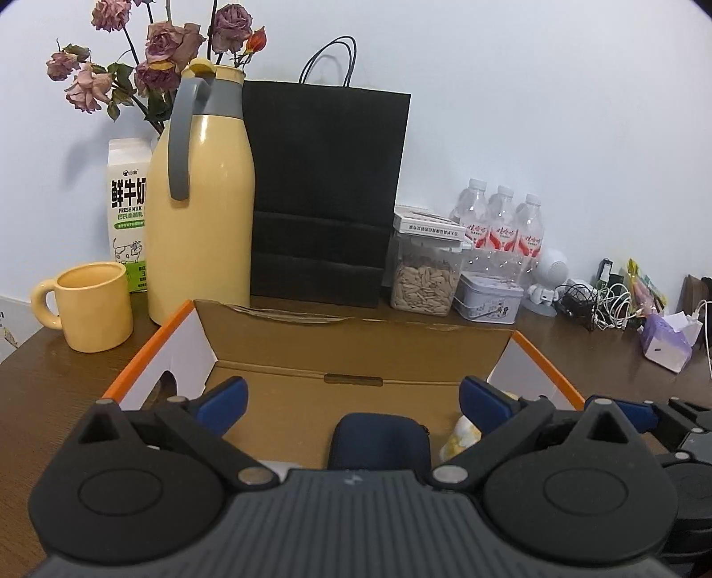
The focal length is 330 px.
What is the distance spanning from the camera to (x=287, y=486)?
0.183 feet

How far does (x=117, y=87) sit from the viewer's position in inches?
12.20

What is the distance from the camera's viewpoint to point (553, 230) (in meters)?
0.614

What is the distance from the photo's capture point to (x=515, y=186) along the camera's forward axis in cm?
57.6

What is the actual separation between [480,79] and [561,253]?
381 mm

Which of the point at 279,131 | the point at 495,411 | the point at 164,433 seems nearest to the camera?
the point at 164,433

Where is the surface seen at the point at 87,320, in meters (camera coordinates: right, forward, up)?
(-0.281, 0.267, -0.024)

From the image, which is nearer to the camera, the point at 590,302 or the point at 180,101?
the point at 180,101

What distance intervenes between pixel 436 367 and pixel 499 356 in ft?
0.237

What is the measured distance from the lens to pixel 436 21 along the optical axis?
44.3cm

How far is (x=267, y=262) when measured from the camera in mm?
484

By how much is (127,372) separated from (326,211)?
35.8 centimetres

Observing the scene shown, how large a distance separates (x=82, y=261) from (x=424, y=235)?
0.724 metres

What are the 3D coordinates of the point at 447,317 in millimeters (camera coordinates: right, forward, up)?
(150, 520, -32)

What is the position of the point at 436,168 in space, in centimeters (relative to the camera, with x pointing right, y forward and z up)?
(15.0, 55.9, 23.3)

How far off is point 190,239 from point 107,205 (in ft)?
0.613

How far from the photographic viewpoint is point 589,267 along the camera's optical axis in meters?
0.651

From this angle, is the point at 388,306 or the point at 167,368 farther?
the point at 388,306

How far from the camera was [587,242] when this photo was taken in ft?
2.057

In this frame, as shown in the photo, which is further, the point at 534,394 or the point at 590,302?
the point at 590,302

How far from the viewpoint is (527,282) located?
0.619m

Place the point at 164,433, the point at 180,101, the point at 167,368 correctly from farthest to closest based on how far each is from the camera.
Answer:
the point at 180,101 → the point at 167,368 → the point at 164,433

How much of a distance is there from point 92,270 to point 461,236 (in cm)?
49.4
